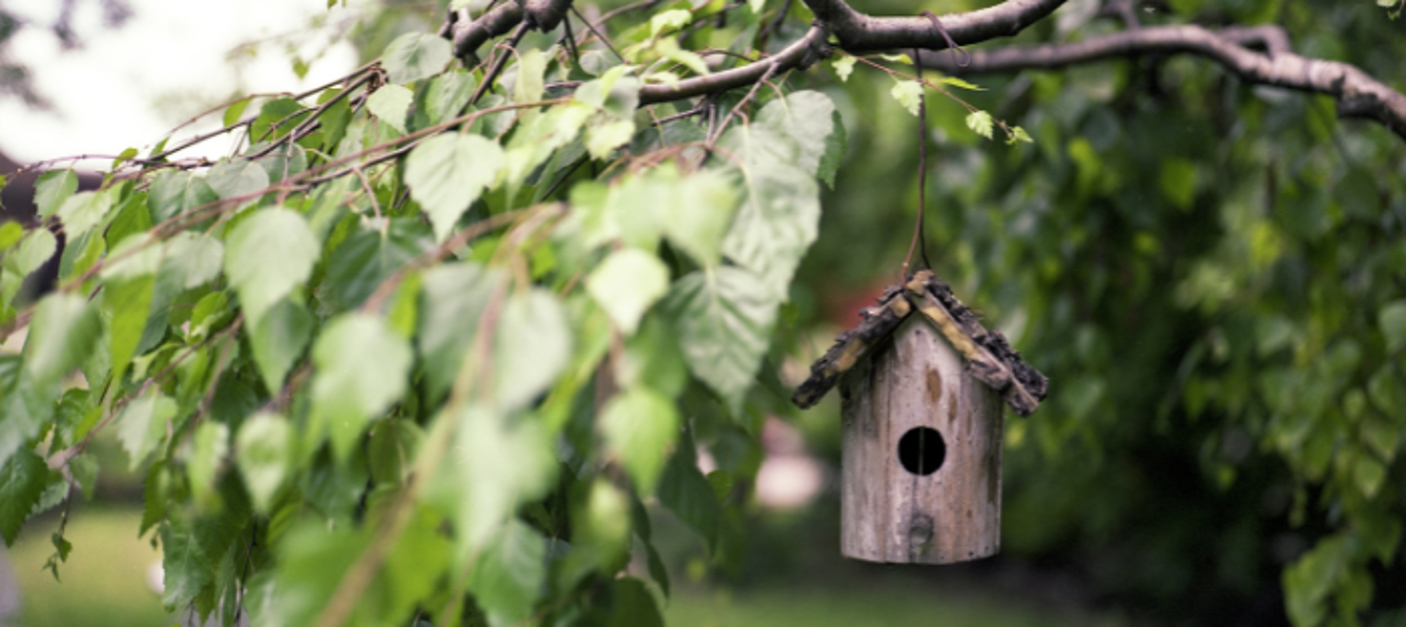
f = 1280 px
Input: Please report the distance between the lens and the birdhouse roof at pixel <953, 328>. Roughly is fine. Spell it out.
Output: Seven hundred fifty-two millimetres.
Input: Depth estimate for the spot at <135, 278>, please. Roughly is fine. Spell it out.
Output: Five hundred twenty-nine millimetres.
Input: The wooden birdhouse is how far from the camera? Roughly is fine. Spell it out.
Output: Seven hundred seventy-seven millimetres.
